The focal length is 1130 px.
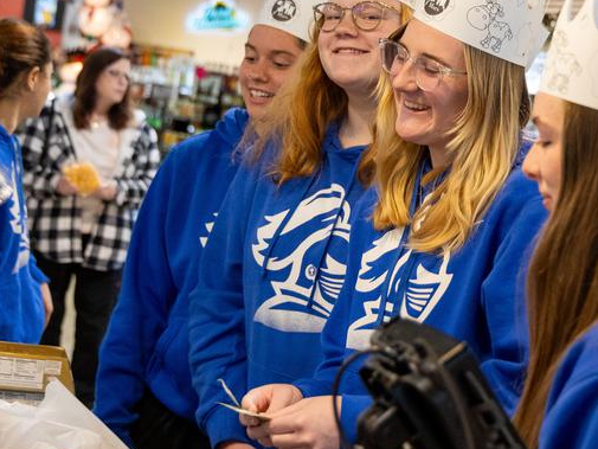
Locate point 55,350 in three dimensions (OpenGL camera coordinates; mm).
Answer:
(-549, -283, -2563)

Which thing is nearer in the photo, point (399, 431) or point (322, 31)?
point (399, 431)

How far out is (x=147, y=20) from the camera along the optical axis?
553 inches

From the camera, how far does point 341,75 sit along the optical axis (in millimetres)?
2395

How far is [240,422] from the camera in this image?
6.74 ft

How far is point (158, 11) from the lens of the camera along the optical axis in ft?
46.2

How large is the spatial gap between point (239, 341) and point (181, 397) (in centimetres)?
29

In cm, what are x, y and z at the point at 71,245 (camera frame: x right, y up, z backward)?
(-114, -11, -569)

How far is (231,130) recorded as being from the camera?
286 centimetres

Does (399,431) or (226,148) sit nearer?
(399,431)

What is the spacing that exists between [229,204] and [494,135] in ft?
2.28

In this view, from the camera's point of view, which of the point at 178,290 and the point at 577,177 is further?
the point at 178,290

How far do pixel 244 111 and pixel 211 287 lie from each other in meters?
0.60

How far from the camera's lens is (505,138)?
82.3 inches

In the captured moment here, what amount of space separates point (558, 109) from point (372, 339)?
1.82ft

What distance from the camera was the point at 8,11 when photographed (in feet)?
44.0

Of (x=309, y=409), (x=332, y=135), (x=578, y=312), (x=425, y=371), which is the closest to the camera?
(x=425, y=371)

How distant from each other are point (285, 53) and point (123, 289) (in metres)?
0.74

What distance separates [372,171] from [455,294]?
0.45m

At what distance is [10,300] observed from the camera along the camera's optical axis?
126 inches

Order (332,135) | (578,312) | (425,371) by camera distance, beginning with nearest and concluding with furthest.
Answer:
(425,371) → (578,312) → (332,135)

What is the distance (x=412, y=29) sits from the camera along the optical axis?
7.29 ft

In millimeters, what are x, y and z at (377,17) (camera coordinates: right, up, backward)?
(169, 447, -2444)
